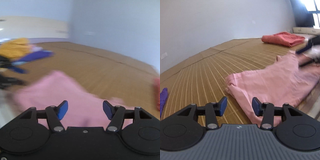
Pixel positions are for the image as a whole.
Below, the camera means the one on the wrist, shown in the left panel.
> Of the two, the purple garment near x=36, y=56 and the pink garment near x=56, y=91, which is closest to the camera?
It looks like the pink garment is nearer.
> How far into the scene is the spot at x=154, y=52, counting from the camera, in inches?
48.2 inches.
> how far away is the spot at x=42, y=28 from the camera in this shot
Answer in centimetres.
The spot at x=42, y=28 sits about 143.4 centimetres away.
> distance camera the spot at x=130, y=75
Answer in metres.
Somewhere near 0.508 metres.
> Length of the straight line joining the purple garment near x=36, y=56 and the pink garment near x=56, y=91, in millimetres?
414 millimetres
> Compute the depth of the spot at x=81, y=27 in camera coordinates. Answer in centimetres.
Roughly 185.1 centimetres.
